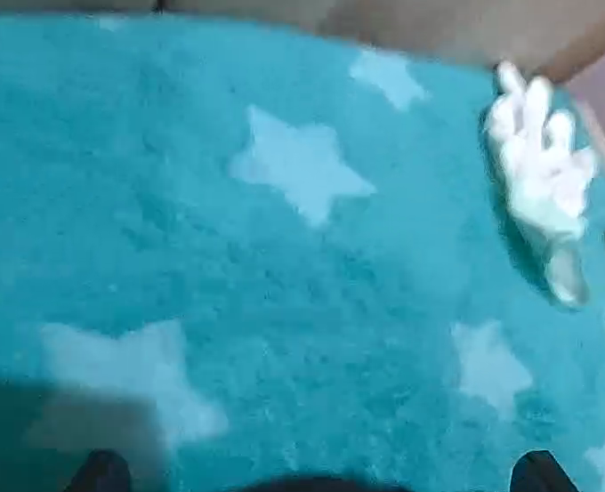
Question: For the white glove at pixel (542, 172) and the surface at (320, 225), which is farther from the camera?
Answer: the white glove at pixel (542, 172)

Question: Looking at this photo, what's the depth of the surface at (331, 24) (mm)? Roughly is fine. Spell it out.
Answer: two hundred ninety-three millimetres

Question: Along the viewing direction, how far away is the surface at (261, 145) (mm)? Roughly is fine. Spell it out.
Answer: two hundred millimetres

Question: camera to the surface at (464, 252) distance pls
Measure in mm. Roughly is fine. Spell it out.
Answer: two hundred thirty-six millimetres

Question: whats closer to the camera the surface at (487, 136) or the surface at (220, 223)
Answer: the surface at (220, 223)

